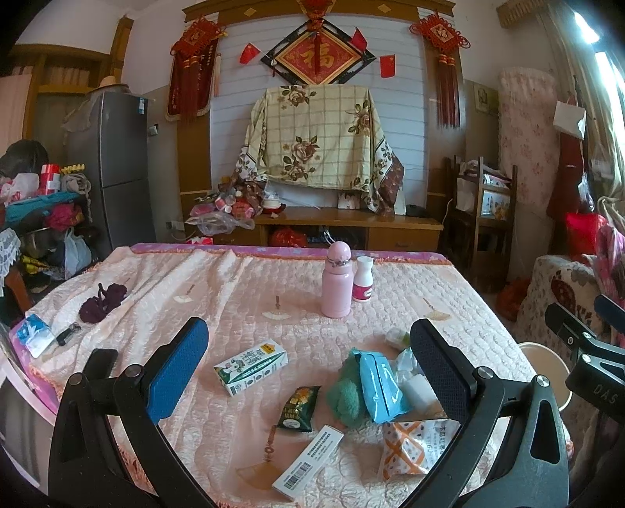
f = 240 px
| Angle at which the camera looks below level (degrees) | 22 |
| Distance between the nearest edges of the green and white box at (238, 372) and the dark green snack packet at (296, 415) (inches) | 2.3 |
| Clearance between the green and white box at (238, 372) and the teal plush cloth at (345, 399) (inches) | 4.0 |
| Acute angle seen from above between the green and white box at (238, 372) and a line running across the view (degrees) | 42 |
